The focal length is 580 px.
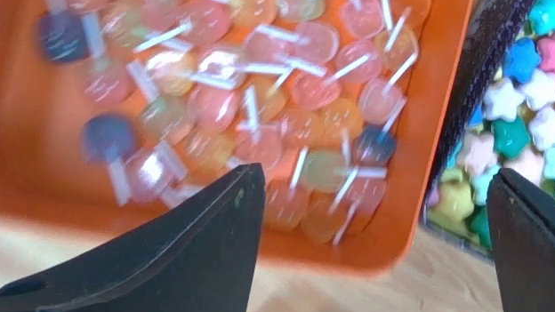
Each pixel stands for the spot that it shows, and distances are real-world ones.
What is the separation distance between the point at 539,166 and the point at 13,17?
0.873 feet

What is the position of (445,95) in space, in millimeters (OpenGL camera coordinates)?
(75, 27, -247)

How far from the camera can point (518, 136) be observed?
0.968ft

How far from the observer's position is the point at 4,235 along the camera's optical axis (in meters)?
0.287

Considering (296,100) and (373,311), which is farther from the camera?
(373,311)

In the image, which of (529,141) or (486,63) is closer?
(486,63)

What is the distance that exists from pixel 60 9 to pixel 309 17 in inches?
4.33

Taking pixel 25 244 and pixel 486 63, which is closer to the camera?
pixel 486 63

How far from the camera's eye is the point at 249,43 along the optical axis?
27.6cm

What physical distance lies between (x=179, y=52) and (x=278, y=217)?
9.3 cm

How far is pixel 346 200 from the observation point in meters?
0.295

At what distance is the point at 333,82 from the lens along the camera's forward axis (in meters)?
0.284

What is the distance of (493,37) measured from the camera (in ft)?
0.851

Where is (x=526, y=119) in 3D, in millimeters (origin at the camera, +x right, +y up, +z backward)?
(139, 20, -303)

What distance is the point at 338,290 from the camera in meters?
0.315

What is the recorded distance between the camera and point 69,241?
11.49 inches

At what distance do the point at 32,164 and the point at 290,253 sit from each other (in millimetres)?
121

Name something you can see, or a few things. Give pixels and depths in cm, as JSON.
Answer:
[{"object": "orange tray", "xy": [1, 124], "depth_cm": 27.1}]
